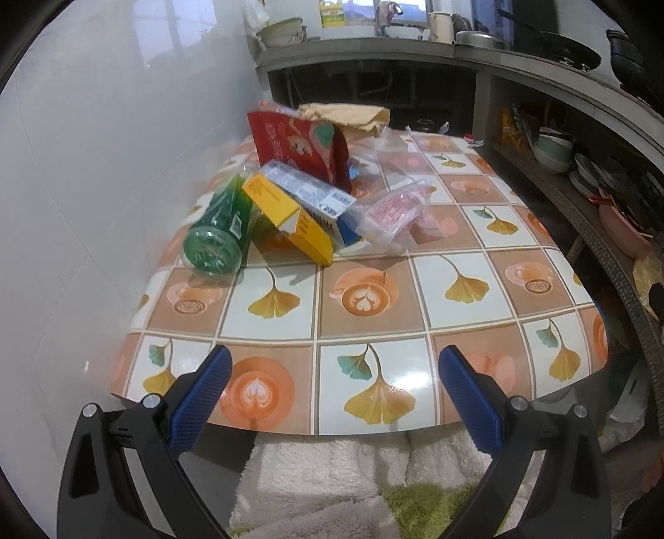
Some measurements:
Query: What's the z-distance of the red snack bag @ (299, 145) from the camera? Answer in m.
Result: 0.307 m.
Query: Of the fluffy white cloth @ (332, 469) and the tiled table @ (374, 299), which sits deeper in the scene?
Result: The tiled table.
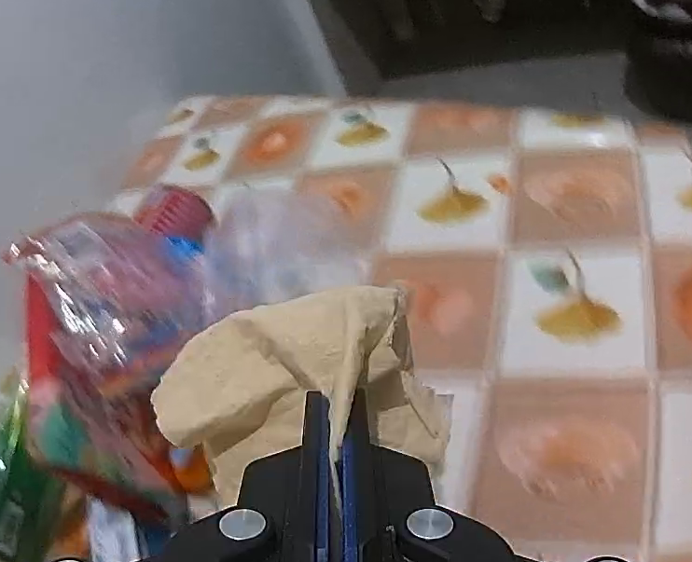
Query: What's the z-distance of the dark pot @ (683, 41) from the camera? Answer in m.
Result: 0.870 m.
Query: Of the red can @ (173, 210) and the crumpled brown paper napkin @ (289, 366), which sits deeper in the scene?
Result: The red can.
